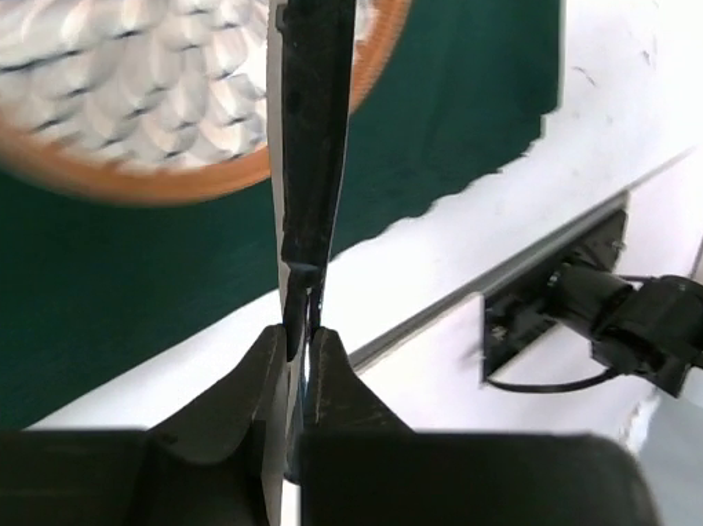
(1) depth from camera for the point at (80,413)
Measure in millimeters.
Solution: 282
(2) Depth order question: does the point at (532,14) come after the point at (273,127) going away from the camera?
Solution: Yes.
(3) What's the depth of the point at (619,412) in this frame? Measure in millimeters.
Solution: 878
